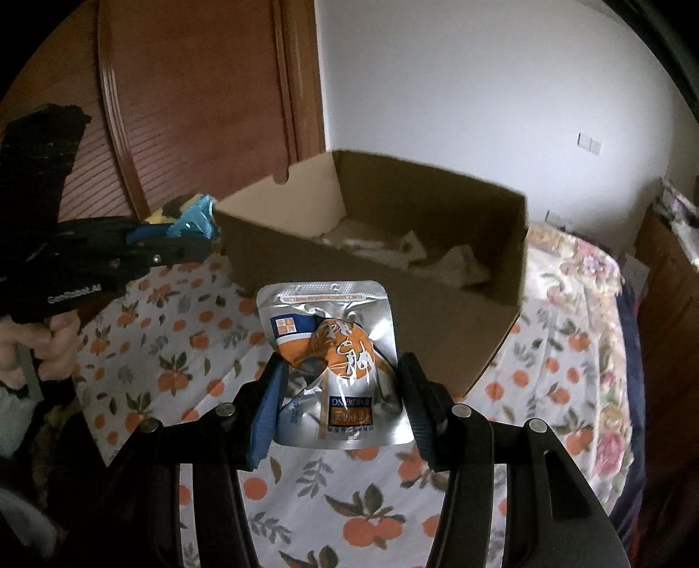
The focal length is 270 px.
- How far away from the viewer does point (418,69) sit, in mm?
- Maybe 1284 millimetres.
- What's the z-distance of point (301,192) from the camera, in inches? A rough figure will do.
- About 15 inches.
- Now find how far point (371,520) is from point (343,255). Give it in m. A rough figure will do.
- The distance is about 0.21 metres.
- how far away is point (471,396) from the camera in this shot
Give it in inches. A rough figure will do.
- I'd estimate 9 inches.
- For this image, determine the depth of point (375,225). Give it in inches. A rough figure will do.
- The camera is 17 inches from point (375,225).
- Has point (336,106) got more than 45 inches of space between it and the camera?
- yes
